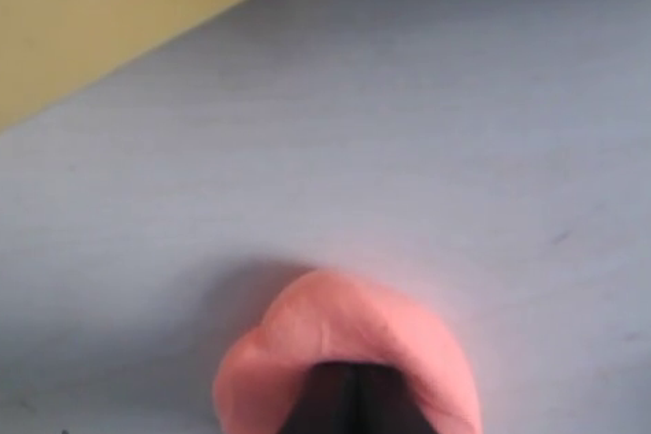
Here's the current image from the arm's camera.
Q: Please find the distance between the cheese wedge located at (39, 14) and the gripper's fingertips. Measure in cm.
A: 8.1 cm
